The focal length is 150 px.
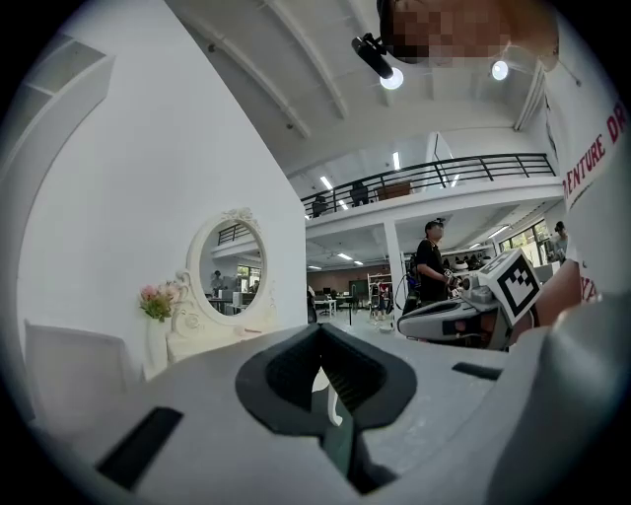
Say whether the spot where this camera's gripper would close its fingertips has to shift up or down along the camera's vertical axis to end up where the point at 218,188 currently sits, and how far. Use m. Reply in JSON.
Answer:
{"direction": "up", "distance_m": 0.431}

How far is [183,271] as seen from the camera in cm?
55.6

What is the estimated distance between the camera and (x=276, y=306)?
107.0cm

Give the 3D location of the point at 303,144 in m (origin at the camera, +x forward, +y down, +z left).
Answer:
(4.035, -3.313, 0.401)

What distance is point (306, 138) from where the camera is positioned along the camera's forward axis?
12.751 feet

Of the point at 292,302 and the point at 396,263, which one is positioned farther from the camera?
the point at 396,263

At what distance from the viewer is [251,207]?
99.7 cm

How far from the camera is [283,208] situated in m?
1.356

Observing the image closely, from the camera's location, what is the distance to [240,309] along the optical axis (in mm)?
834

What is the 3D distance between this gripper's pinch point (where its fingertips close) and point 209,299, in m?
0.830

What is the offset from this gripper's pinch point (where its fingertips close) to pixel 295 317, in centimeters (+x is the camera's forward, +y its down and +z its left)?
(115.5, 53.9, 19.5)

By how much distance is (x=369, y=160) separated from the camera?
4354mm

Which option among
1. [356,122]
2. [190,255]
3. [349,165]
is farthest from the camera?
[349,165]

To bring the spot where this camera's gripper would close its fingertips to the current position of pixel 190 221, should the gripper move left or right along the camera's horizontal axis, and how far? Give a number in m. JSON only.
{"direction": "left", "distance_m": 0.642}

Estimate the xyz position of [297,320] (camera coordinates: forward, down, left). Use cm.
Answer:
(128.4, 63.0, 17.2)

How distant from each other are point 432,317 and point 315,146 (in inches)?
201.52

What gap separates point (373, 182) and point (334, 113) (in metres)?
2.257

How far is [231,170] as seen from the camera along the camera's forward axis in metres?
0.861

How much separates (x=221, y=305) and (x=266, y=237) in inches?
22.42

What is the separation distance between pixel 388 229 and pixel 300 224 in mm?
2153

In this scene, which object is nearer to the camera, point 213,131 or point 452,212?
point 213,131

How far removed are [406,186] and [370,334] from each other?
4.041m

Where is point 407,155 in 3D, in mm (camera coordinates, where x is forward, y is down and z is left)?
(4025, -3217, -3064)

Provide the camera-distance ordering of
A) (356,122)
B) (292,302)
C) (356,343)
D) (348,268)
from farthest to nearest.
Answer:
(348,268)
(356,122)
(292,302)
(356,343)

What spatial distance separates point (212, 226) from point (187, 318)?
18.97 inches

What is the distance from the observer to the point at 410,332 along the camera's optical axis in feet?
0.554

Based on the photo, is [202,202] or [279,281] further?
[279,281]
